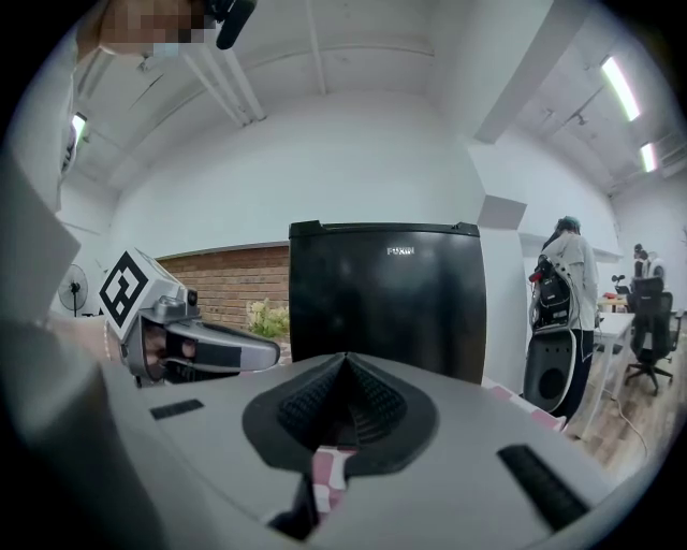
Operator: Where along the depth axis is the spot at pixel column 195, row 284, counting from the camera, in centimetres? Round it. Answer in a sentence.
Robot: Relative to the camera, the spot at pixel column 195, row 284 sits at a depth of 115 cm.
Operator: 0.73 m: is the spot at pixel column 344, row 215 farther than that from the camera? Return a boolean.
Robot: True
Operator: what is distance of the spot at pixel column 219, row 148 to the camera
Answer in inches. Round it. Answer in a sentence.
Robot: From the viewpoint of this photo, the spot at pixel column 219, row 148 is 46 in away.
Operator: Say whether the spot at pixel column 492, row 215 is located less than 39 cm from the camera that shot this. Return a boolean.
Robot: False
